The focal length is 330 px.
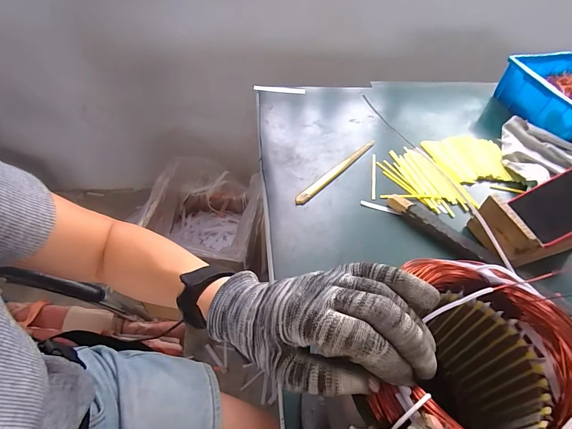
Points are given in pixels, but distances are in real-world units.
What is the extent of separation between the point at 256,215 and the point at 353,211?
417mm

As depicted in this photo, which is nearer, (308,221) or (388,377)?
(388,377)

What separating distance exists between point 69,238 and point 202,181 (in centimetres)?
86.4

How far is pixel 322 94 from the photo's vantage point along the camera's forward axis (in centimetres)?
71.5

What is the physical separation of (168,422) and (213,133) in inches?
37.79

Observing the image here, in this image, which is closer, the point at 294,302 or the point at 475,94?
the point at 294,302

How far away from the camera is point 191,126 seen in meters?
1.160

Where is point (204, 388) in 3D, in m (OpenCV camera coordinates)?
(-0.125, 0.268, 0.515)

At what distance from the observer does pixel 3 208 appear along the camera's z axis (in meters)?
0.251

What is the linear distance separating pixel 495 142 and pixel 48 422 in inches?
30.64

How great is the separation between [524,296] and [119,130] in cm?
121.2

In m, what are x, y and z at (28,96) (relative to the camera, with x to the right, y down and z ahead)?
(-0.836, -0.383, 1.086)

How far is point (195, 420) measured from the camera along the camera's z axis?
0.472 metres

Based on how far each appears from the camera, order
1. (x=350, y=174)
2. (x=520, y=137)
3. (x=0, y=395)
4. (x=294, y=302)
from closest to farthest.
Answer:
(x=294, y=302)
(x=0, y=395)
(x=350, y=174)
(x=520, y=137)

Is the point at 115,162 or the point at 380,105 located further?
the point at 115,162

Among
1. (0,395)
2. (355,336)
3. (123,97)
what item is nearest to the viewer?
(355,336)

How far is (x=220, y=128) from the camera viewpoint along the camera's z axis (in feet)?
4.007

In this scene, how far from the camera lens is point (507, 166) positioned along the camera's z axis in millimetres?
580

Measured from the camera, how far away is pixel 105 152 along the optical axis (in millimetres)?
1162

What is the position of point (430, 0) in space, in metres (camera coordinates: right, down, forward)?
(0.478, -0.711, 1.109)

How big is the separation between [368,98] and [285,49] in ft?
1.804

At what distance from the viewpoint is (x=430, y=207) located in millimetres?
516

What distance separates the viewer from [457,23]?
1.190m
